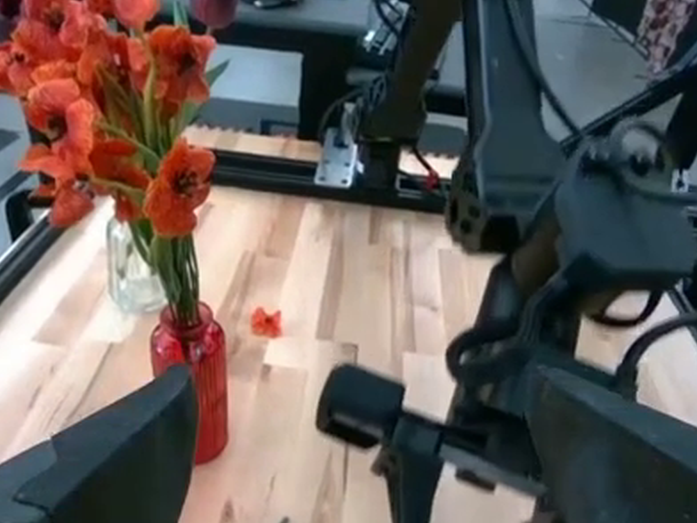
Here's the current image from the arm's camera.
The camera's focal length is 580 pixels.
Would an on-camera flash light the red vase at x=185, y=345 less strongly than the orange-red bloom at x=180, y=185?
yes
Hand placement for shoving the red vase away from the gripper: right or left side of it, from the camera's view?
right
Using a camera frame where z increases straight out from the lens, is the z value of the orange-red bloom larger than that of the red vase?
no
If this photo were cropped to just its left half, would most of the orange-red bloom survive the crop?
yes
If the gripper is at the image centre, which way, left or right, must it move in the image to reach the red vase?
left
